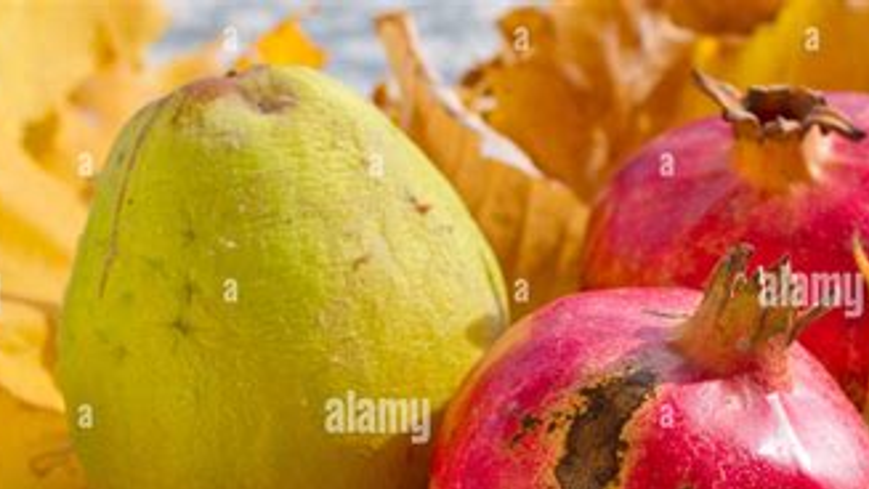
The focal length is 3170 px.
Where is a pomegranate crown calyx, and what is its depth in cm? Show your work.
Location: (777, 110)
Endpoints: (694, 81), (865, 134)
Size in pixels = √((865 - 694)² + (134 - 81)²) = 179 px
Physical size ≈ 3.5 cm
Depth = focal length × physical size / size in pixels = 3170 × 3.5 / 179 = 62.0 cm
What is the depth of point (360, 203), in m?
0.589
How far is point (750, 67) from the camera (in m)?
0.710
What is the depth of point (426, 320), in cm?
59.1
